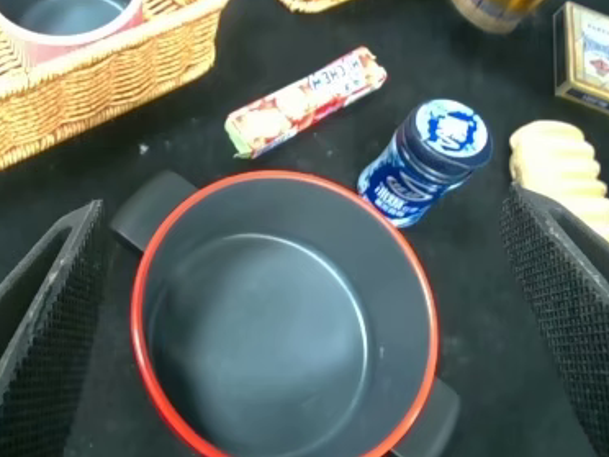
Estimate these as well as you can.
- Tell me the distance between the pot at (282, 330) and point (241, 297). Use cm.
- 3.0 centimetres or so.
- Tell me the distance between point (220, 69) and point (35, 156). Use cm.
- 13.8 centimetres or so.
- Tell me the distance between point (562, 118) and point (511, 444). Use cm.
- 27.0 centimetres or so.
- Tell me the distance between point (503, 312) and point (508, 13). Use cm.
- 21.5 centimetres or so.
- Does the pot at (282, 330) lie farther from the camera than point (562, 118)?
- no
